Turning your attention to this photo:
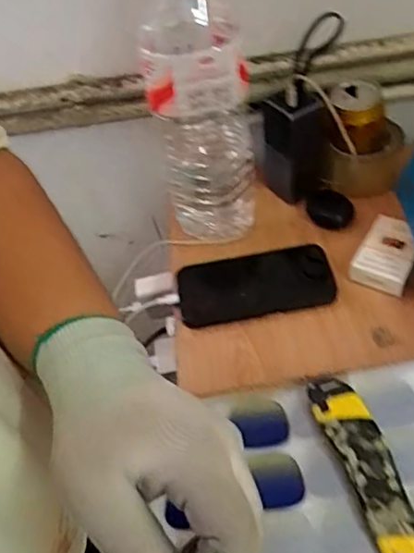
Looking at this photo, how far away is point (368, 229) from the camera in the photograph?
650 millimetres

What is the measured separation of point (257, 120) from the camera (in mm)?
703

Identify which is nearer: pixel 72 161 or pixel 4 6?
pixel 4 6

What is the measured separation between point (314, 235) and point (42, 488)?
0.44 m

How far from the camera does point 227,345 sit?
0.60 m

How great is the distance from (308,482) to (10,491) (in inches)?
8.86

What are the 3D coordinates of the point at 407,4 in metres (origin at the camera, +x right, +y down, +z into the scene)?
(0.225, -0.306, 0.633)

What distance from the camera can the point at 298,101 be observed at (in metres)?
0.62

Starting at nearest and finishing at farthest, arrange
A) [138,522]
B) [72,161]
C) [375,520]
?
[138,522] < [375,520] < [72,161]

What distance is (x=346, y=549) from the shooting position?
0.41 metres

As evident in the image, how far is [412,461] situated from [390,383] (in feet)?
0.22

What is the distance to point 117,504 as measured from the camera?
25.3 cm

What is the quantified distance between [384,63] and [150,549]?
0.61m

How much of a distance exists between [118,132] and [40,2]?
190mm

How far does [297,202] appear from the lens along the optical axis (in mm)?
704

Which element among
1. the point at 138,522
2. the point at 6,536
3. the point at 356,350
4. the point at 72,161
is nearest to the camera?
the point at 138,522

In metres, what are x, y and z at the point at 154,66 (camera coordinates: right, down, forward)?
(-0.048, -0.192, 0.524)

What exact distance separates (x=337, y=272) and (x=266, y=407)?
209mm

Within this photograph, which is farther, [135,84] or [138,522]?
[135,84]

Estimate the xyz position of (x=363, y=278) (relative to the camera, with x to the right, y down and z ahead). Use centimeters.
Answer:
(16.7, 0.2, 61.2)

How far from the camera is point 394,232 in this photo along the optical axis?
24.97 inches

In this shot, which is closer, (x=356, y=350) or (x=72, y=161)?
(x=356, y=350)

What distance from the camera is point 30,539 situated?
0.31 metres
